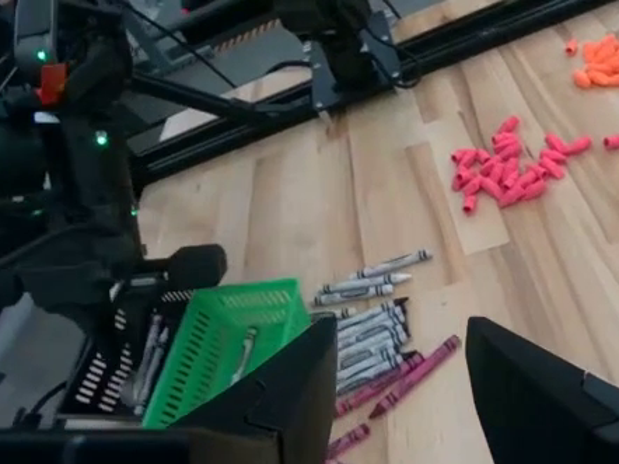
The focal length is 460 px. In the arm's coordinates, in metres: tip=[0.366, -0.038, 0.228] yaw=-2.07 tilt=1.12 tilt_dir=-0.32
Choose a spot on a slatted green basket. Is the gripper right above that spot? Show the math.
Slatted green basket: pixel (228, 309)
Going straight down, the gripper lands: below the picture
Offset right in the picture ~ -0.218 m
Offset up in the picture ~ 0.190 m
Picture right, in the arm's axes = (cos(yaw), sin(yaw)) = (cos(-2.07), sin(-2.07)) = (-0.479, -0.878)
Picture up, in the arm's axes = (-sin(yaw), cos(yaw)) = (0.878, -0.479)
Move = offset right * picture right + offset up * picture up = -0.218 * (-0.479, -0.878) + 0.190 * (0.878, -0.479) = (0.271, 0.100) m
Target = tip + move = (0.366, -0.038) + (0.271, 0.100) = (0.637, 0.062) m
Distance to move = sqrt(0.271**2 + 0.100**2) = 0.289 m
Lined up (within 0.02 m)? 0.289 >= 0.02, so no
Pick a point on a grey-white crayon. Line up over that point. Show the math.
Grey-white crayon: pixel (397, 264)
Going straight down, the gripper lands: below the picture
Offset right in the picture ~ -0.059 m
Offset up in the picture ~ 0.219 m
Picture right, in the arm's axes = (cos(yaw), sin(yaw)) = (cos(-2.07), sin(-2.07)) = (-0.479, -0.878)
Picture up, in the arm's axes = (-sin(yaw), cos(yaw)) = (0.878, -0.479)
Move = offset right * picture right + offset up * picture up = -0.059 * (-0.479, -0.878) + 0.219 * (0.878, -0.479) = (0.221, -0.053) m
Target = tip + move = (0.366, -0.038) + (0.221, -0.053) = (0.587, -0.091) m
Distance to move = sqrt(0.221**2 + (-0.053)**2) = 0.227 m
Already lined up (within 0.02 m)? 0.227 >= 0.02, so no
